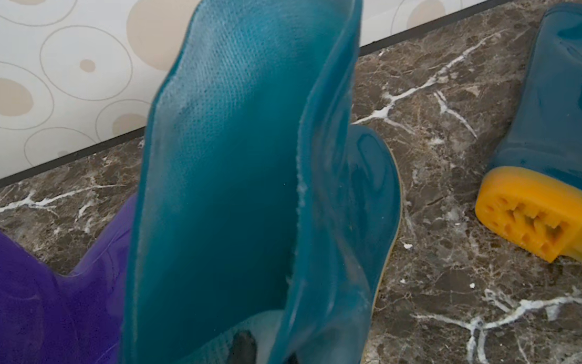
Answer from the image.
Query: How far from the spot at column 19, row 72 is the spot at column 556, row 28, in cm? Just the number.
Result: 61.6
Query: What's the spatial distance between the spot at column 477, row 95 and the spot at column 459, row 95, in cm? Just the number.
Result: 1.7
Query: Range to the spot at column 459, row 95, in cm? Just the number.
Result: 41.7
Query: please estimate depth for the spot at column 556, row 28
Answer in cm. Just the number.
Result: 39.9
